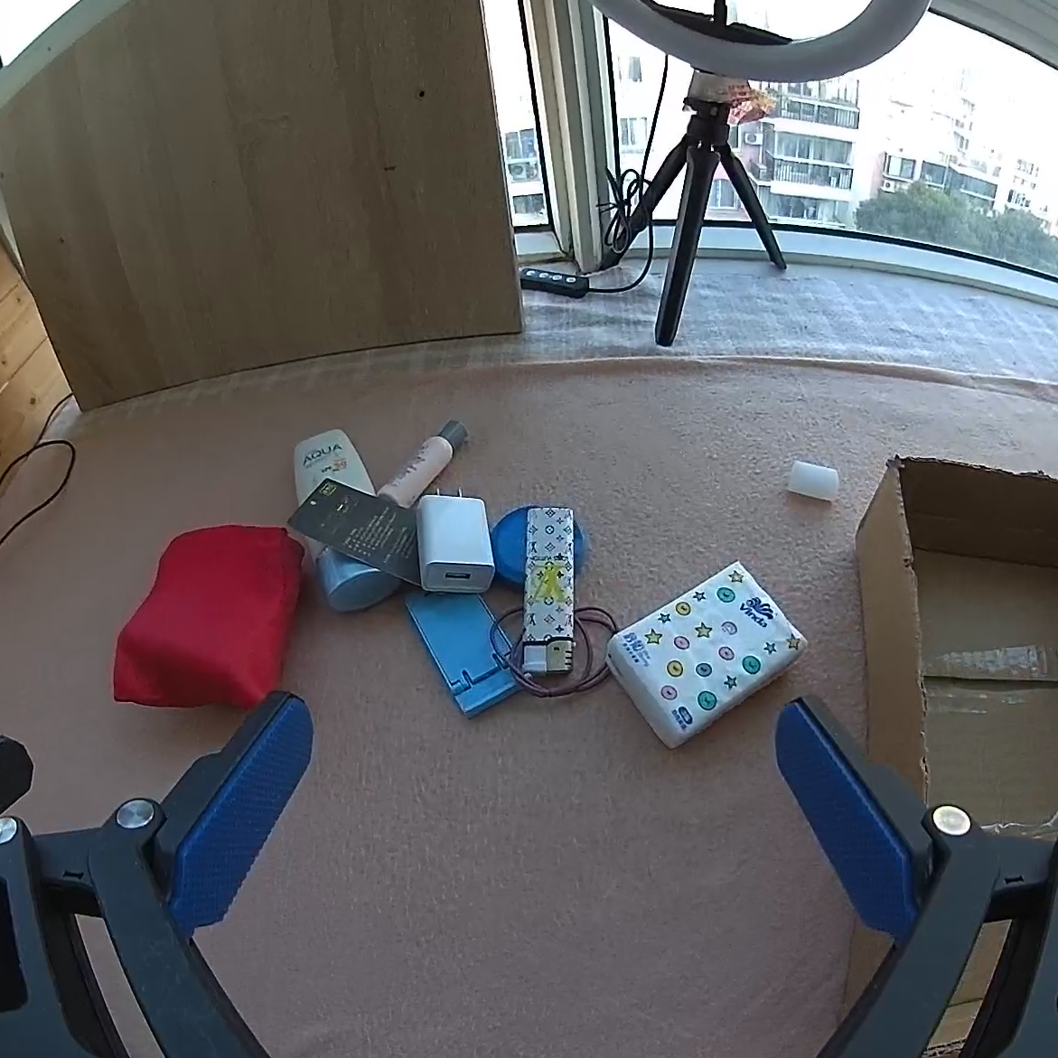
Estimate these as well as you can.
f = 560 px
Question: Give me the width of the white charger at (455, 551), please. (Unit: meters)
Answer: Close to 0.036 m.

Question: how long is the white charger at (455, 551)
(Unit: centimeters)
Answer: Looks like 5.1 cm.

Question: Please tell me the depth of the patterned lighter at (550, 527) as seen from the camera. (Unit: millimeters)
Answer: It's about 277 mm away.

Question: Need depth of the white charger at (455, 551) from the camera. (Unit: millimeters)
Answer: About 271 mm from the camera.

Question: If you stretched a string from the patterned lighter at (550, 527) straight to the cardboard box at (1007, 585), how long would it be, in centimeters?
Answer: That's roughly 27.2 cm.

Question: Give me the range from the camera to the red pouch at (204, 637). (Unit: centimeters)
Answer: Depth: 23.8 cm.

